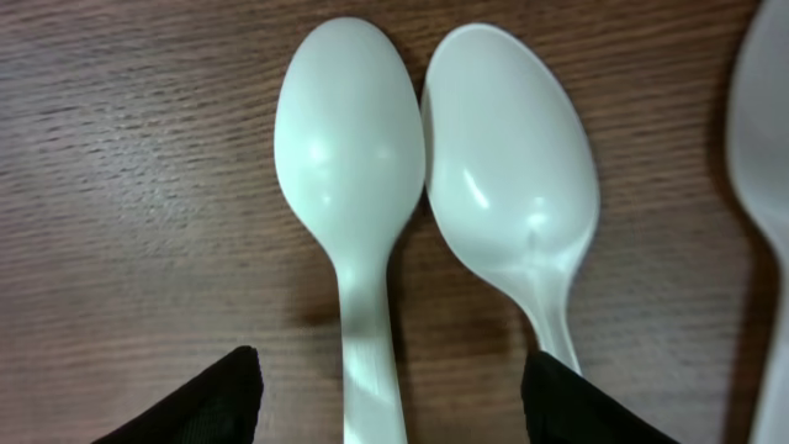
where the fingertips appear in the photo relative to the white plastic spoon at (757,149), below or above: Below.
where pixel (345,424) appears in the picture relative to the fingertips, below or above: Below.
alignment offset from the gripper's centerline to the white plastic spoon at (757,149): 3.3 in to the right; 1.9 in up.
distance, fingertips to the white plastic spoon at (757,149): 3.9 in.
